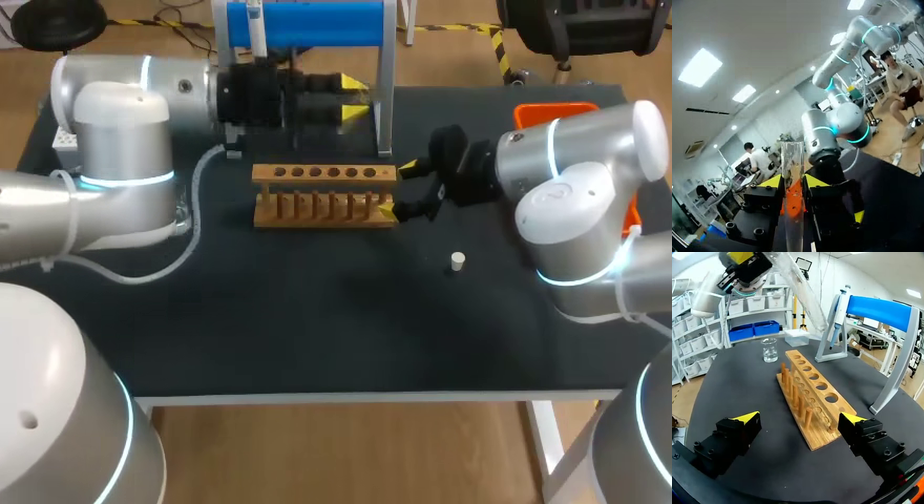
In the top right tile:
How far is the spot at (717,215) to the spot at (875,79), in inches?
270.8 inches
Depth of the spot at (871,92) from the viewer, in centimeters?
359.1 centimeters
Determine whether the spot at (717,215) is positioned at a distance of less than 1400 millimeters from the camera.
no
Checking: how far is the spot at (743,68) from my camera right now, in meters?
1.971 meters
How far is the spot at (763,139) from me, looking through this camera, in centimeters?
516.6 centimeters
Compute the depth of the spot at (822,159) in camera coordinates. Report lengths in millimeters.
277 millimeters
